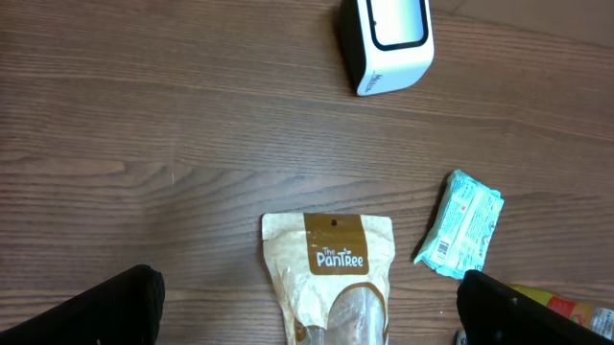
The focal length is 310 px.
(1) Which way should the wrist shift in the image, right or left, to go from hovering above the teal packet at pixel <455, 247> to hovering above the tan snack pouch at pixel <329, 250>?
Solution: left
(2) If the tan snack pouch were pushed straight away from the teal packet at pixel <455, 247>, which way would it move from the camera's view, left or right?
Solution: left
